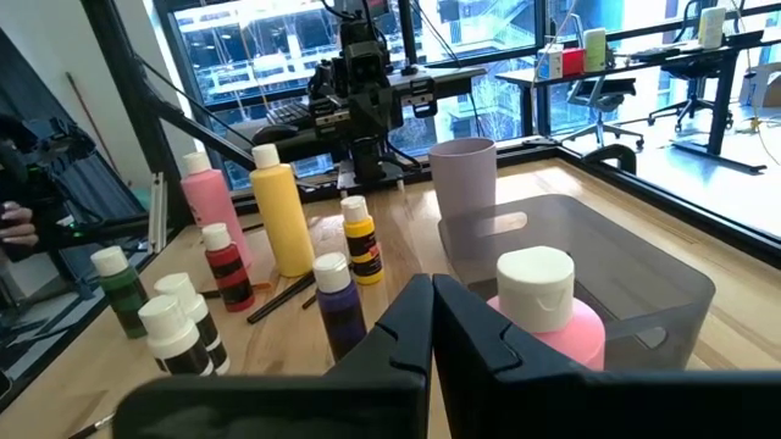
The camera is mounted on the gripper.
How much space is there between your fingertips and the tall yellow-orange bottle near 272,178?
roughly 381 mm

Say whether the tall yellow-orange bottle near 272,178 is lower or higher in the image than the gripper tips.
higher

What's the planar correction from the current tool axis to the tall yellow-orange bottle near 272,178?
left by 156 mm, down by 60 mm

